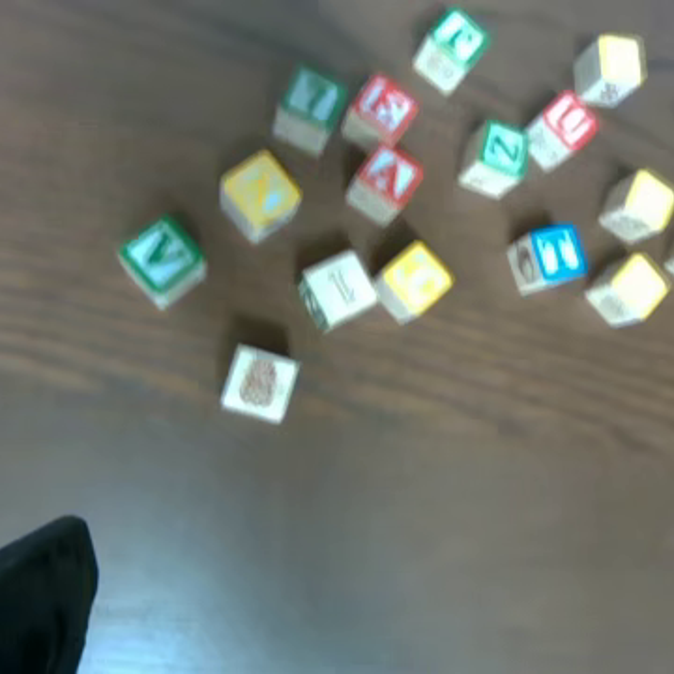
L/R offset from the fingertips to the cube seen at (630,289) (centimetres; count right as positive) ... 15.0
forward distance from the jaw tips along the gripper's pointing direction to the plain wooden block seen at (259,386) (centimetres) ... 18.7
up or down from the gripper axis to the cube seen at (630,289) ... down
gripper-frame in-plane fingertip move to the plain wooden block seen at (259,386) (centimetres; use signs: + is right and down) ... [-6.0, 8.1]
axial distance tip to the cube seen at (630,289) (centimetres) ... 27.3
